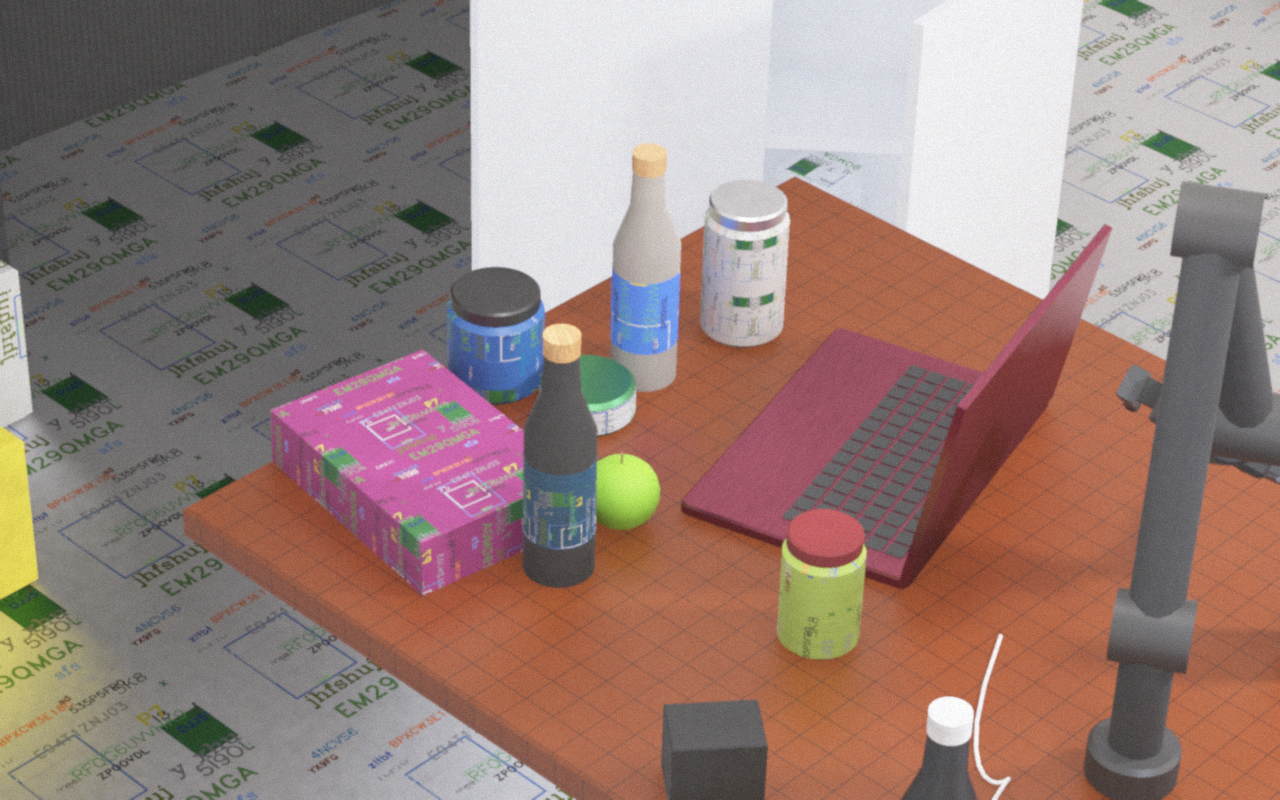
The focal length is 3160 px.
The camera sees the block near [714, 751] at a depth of 2.3 m.
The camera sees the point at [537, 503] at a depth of 2.6 m.
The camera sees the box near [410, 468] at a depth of 2.6 m.
